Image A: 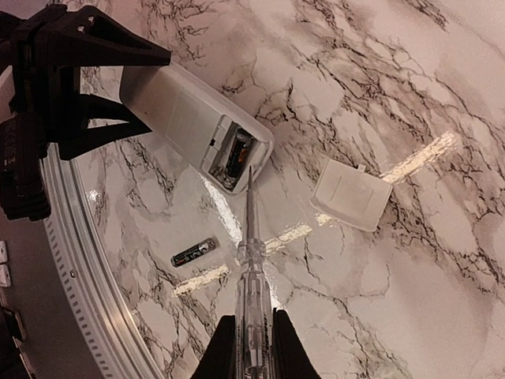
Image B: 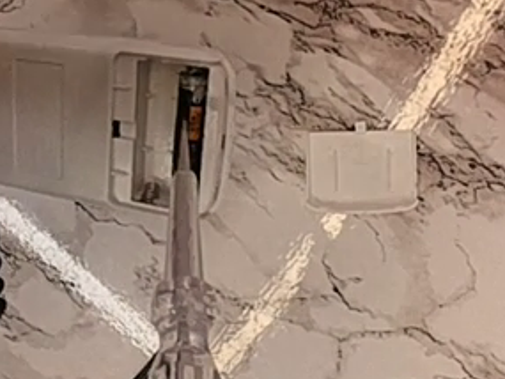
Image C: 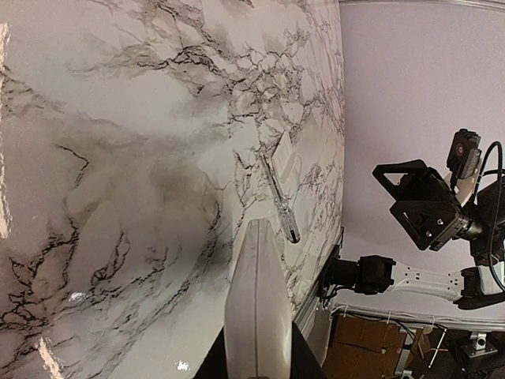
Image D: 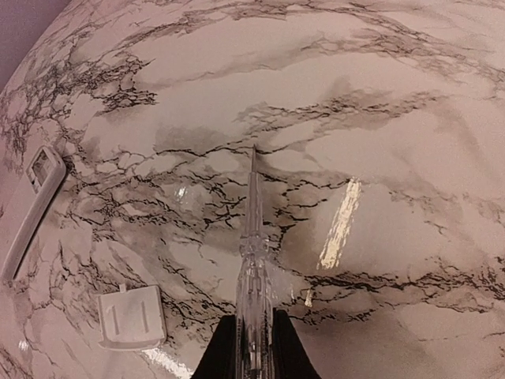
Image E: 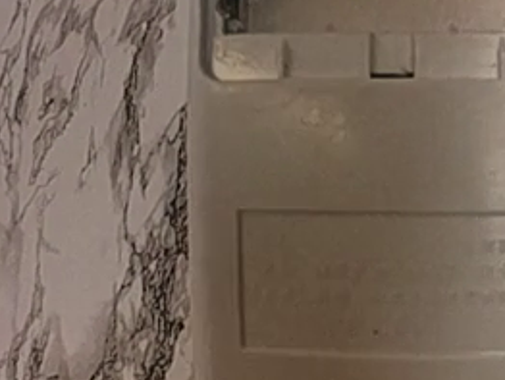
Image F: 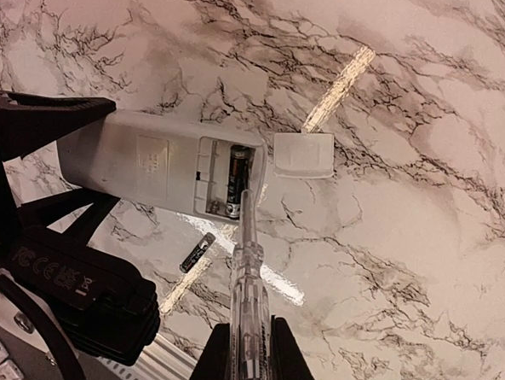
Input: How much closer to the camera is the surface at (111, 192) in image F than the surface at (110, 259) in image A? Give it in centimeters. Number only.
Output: 9.4
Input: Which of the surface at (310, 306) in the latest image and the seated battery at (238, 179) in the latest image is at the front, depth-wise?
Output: seated battery at (238, 179) in the latest image
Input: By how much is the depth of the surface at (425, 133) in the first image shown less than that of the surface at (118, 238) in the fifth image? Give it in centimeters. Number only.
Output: 18.8
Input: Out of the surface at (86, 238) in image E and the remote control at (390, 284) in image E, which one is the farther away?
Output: surface at (86, 238) in image E
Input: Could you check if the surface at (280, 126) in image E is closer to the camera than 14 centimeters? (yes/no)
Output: yes
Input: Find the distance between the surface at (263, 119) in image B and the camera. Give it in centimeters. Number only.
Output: 27.4
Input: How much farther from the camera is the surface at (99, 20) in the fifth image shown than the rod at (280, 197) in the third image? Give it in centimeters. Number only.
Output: 9.1
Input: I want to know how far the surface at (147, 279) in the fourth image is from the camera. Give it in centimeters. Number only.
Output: 14.3
